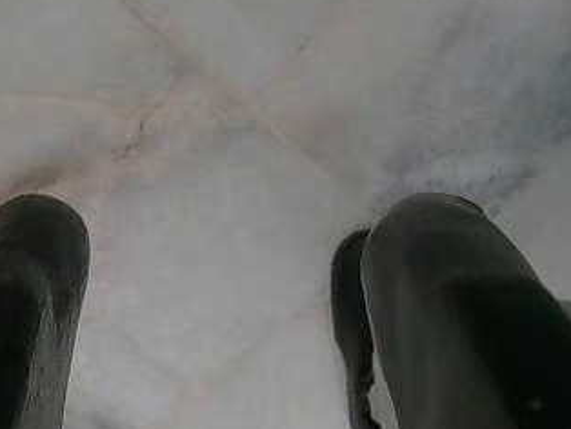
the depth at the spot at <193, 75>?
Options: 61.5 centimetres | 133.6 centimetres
61.5 centimetres
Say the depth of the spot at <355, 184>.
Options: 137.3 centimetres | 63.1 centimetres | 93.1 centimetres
63.1 centimetres
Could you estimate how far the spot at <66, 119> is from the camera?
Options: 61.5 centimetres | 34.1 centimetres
61.5 centimetres
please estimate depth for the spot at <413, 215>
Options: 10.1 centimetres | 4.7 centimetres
10.1 centimetres
